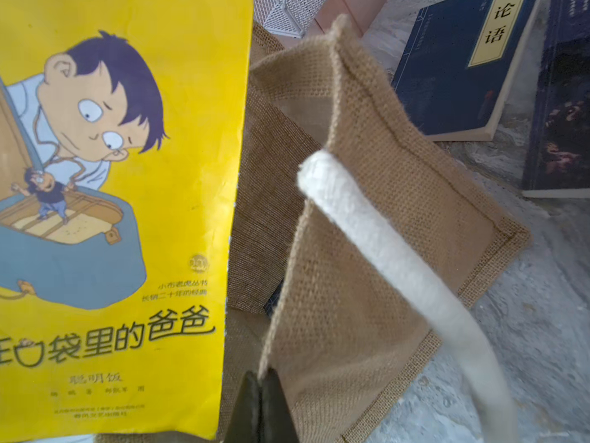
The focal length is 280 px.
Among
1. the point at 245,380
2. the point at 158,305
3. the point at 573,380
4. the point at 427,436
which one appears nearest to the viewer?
the point at 245,380

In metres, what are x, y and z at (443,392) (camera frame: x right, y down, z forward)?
(0.125, 0.137, 0.255)

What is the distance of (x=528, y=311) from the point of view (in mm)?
243

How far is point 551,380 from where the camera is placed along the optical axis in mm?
223

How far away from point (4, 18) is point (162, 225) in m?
0.080

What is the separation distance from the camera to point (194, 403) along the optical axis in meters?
0.139

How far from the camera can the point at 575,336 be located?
0.735ft

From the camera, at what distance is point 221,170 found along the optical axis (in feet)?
0.360

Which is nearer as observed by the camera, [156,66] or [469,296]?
[156,66]

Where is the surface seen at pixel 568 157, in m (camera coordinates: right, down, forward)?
(0.215, -0.047, 0.253)

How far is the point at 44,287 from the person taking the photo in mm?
101

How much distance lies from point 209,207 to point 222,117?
3.3 centimetres

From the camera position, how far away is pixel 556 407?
216mm

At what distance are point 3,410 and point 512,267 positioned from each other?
34.7 centimetres

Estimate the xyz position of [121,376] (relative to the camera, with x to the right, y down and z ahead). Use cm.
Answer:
(-8.2, 6.8, 12.2)

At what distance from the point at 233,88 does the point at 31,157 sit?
0.077 metres

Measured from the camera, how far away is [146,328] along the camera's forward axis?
0.119m

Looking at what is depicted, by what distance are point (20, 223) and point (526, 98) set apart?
0.397 meters

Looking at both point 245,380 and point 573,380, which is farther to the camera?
point 573,380

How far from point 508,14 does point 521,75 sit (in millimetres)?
69

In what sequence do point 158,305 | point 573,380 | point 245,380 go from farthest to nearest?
1. point 573,380
2. point 158,305
3. point 245,380

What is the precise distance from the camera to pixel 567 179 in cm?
24.8

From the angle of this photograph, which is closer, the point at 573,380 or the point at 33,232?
the point at 33,232
